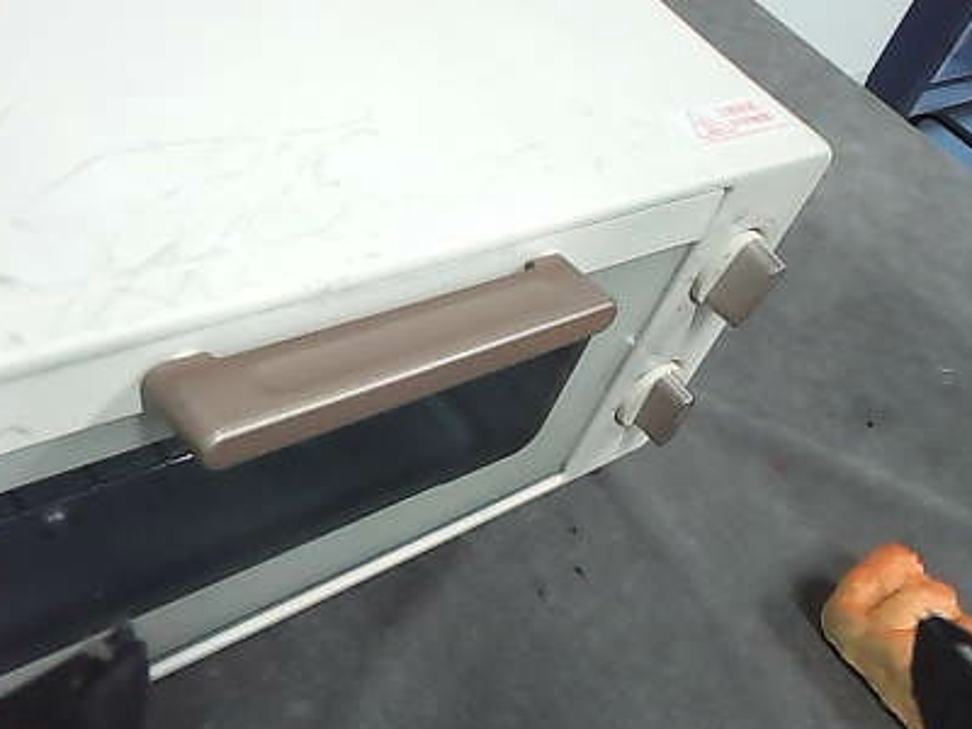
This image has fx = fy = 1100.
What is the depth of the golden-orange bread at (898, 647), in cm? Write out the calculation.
Physical span ≈ 6.0 cm
Edges: (863, 681), (957, 593)
Span in the image = √((957 − 863)² + (681 − 593)²) = 129 px
Depth = focal length × physical span ÷ span in the image = 1100 × 6.0 ÷ 129 = 51.2 cm
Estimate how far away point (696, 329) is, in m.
0.46
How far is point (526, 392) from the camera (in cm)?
40.3
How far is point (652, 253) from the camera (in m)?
0.38
